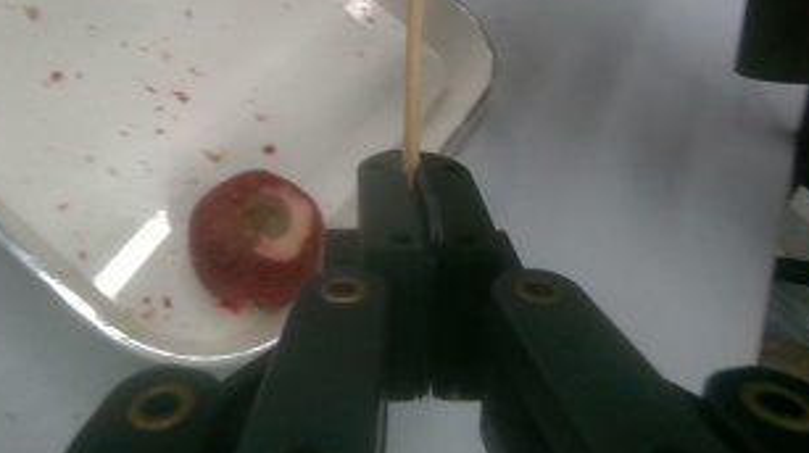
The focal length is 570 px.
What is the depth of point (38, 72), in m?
0.143
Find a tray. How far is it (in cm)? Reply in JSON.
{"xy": [104, 19], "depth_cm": 15.9}
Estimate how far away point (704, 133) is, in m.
0.252
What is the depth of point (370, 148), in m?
0.171
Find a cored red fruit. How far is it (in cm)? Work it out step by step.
Location: (256, 217)
Endpoints: (206, 288), (301, 193)
Apparent size = sqrt((301 - 206)**2 + (288 - 193)**2) = 134 px
Actual size ~ 2.9 cm
Distance from the camera = focal length * actual size / apparent size = 570 * 2.9 / 134 = 12.3 cm
